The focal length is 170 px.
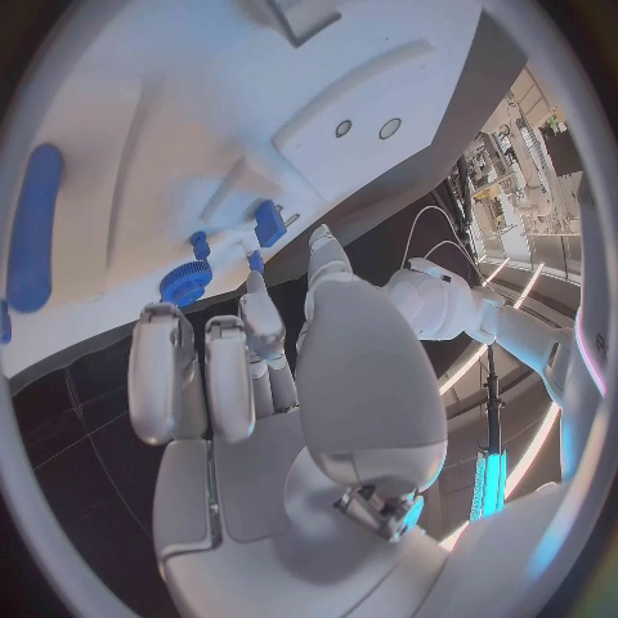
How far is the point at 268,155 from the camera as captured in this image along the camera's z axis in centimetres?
9.2

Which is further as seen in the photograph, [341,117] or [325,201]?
[325,201]

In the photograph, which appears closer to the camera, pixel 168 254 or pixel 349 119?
pixel 349 119

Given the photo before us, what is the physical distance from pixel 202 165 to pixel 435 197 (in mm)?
768

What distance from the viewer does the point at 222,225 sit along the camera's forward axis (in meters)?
0.123

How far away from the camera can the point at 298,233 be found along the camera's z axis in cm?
25.2

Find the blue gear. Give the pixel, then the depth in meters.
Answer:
[188, 282], 0.155 meters

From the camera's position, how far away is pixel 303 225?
231mm

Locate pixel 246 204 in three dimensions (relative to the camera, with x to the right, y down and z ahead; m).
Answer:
(-0.043, -0.064, 0.118)

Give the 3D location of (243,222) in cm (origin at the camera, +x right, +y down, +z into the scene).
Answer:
(-5.0, -5.9, 13.5)

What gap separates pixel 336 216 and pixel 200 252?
227 mm

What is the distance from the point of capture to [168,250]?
0.365 ft

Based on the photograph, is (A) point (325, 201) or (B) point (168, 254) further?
(A) point (325, 201)

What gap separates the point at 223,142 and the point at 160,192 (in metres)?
0.041

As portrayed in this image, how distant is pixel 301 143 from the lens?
3.53 inches

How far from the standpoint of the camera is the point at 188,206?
9.1cm

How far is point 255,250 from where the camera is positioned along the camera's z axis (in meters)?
0.221
